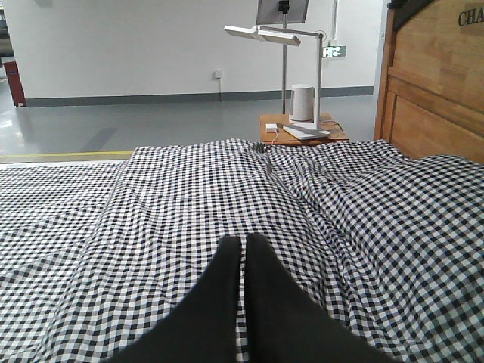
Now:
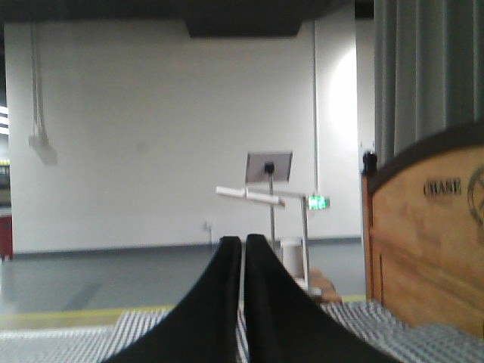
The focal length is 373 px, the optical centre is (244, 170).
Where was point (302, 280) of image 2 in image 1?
[311, 123]
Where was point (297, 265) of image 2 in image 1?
[307, 107]
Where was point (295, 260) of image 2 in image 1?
[306, 103]
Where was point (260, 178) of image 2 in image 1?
[273, 17]
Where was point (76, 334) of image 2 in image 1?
[95, 164]
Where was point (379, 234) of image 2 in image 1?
[398, 74]
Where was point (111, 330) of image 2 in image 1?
[128, 160]
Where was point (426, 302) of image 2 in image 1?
[436, 138]
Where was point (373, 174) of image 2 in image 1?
[402, 5]
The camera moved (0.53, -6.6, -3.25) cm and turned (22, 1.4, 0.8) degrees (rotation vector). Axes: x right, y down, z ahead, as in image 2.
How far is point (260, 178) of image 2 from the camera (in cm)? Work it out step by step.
Same point in image 1: (273, 17)
Lens distortion: small
Without the rotation = (273, 17) rotated by (-22, -1.4, -0.8) degrees = (261, 168)
Parallax in y = 168 - 178 = -10 px
Pixels from centre = 168 - 170 = -2 px
Depth = (focal length * move down - pixels from centre * move ahead) / parallax = (373 * (-6.6) - (-2) * (-3.25)) / (-10) = (-2461.8 - 6.5) / (-10) = -2468.3 / (-10) = 246.8 cm
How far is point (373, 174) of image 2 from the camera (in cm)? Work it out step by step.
Same point in image 1: (402, 5)
Lens distortion: small
Without the rotation = (402, 5) rotated by (-22, -1.4, -0.8) degrees = (377, 157)
Parallax in y = 157 - 174 = -17 px
Pixels from centre = 157 - 170 = -13 px
Depth = (focal length * move down - pixels from centre * move ahead) / parallax = (373 * (-6.6) - (-13) * (-3.25)) / (-17) = (-2461.8 - 42.25) / (-17) = -2504.05 / (-17) = 147.3 cm
